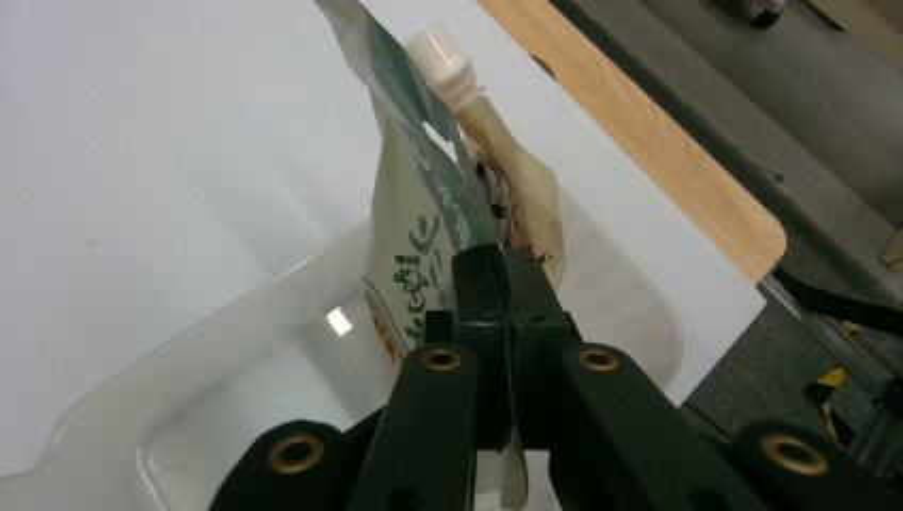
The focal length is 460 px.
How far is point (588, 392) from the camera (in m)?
0.062
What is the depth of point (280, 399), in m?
0.241
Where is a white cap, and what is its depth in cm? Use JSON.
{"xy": [439, 60], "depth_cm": 13.7}
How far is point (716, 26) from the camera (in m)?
1.457
